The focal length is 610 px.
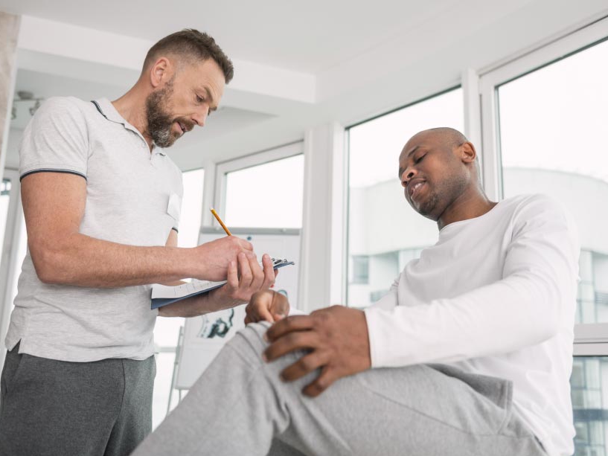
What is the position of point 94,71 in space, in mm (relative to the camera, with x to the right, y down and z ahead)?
(-1273, -951, 3729)

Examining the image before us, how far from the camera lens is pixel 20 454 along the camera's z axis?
128 centimetres

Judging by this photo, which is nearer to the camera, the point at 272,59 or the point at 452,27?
the point at 452,27

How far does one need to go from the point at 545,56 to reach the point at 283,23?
1452 mm

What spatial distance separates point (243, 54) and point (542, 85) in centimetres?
181

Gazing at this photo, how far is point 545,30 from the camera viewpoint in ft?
10.2

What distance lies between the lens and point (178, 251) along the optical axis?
1.32 meters

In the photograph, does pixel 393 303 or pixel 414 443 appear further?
pixel 393 303

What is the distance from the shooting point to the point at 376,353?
0.82 meters

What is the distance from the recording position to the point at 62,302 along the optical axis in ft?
4.43

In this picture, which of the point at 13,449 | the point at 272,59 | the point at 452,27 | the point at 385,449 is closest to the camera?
the point at 385,449

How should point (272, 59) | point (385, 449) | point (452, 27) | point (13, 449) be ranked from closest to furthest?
1. point (385, 449)
2. point (13, 449)
3. point (452, 27)
4. point (272, 59)

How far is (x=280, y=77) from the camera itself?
4072 millimetres

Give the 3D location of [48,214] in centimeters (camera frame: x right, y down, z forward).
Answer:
(-54, -3, 128)

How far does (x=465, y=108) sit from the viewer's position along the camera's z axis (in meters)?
3.50

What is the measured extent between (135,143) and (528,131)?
2.36m

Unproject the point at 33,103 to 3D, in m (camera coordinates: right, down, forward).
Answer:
(-2.01, -0.93, 4.57)

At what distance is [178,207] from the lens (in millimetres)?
1694

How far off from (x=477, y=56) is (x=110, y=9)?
2058 millimetres

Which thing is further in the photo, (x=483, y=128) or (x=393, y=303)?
(x=483, y=128)

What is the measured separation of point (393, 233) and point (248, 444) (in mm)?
3326

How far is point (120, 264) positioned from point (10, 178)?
4.79m

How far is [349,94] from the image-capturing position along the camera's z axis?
12.9 feet
